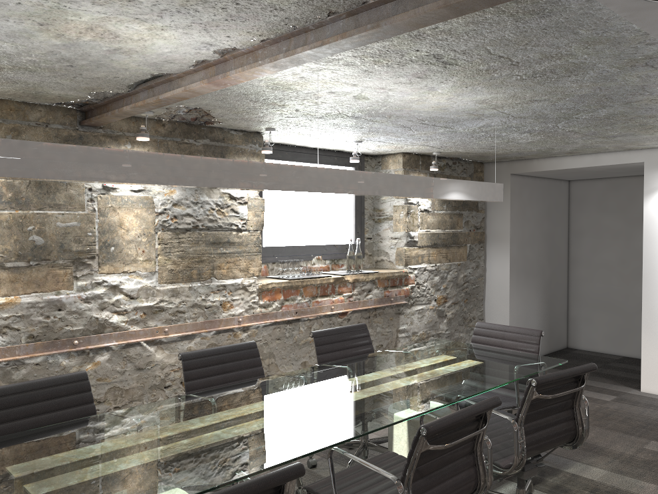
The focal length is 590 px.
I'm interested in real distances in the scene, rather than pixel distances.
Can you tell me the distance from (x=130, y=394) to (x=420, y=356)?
178cm

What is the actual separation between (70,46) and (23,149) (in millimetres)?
633

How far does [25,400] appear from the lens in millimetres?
2423

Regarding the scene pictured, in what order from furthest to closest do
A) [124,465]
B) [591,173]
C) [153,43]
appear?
[591,173] → [153,43] → [124,465]

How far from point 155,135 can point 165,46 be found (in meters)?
1.58

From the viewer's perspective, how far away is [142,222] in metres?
3.64

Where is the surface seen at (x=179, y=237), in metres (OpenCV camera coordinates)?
(-0.97, -0.06, 3.82)

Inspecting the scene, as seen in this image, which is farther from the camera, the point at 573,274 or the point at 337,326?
the point at 573,274

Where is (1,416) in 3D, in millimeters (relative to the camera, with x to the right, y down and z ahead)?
(-1298, 672, 2346)

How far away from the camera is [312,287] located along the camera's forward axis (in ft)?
15.1

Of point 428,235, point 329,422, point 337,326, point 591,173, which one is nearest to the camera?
point 329,422

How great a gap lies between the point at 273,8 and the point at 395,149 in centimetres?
345

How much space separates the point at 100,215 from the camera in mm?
3461

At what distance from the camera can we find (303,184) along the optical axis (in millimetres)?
2521

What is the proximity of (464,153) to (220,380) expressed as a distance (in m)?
3.42

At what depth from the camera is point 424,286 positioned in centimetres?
559

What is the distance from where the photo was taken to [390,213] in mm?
5535

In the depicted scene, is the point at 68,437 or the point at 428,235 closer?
the point at 68,437

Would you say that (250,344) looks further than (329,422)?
Yes

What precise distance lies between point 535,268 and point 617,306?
1.09 m

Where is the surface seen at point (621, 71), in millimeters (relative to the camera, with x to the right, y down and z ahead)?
(1272, -762, 2551)

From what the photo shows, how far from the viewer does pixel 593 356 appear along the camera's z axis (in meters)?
6.66

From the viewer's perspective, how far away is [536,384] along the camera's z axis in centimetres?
248
